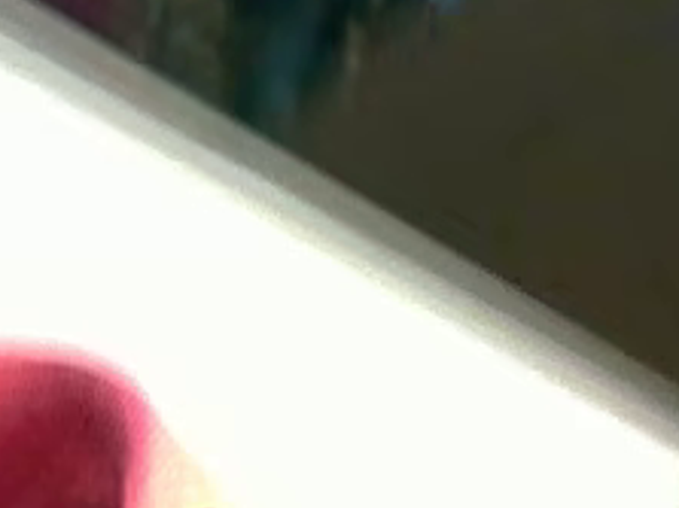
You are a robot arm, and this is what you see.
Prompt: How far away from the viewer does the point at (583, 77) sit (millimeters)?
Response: 811 mm

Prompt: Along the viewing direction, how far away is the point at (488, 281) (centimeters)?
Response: 90.2 cm

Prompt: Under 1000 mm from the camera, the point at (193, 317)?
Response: yes

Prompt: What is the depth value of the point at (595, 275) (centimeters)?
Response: 91.9 cm

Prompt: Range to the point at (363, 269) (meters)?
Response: 0.669 m

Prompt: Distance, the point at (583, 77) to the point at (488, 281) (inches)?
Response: 7.6 in

